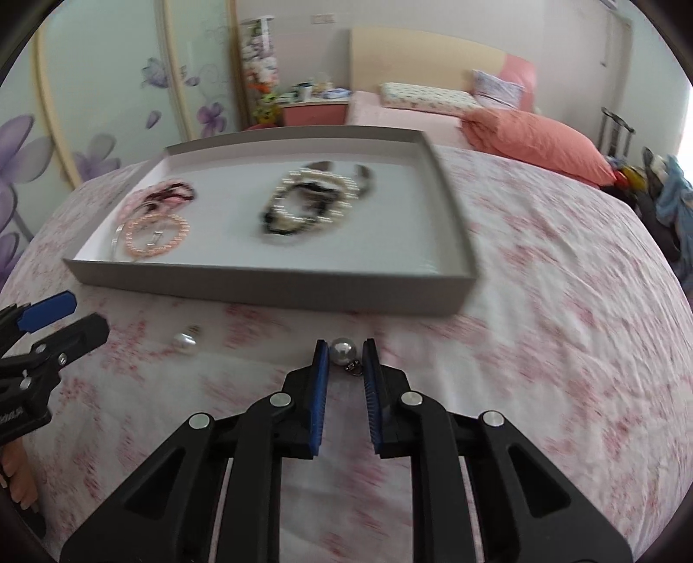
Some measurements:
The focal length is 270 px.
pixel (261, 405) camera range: 7 cm
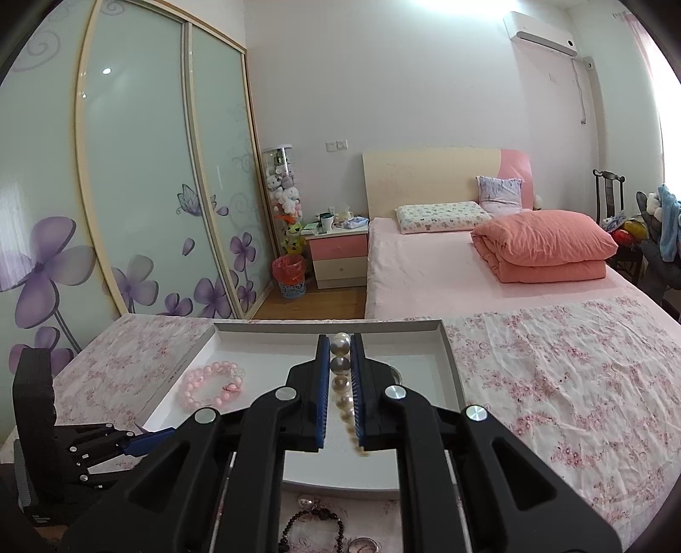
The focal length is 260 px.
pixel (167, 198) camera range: 110 cm
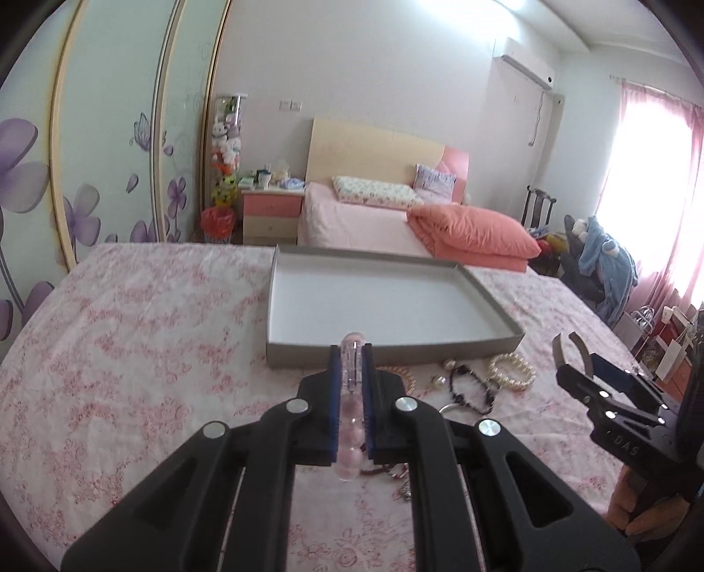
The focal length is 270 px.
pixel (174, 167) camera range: 131 cm
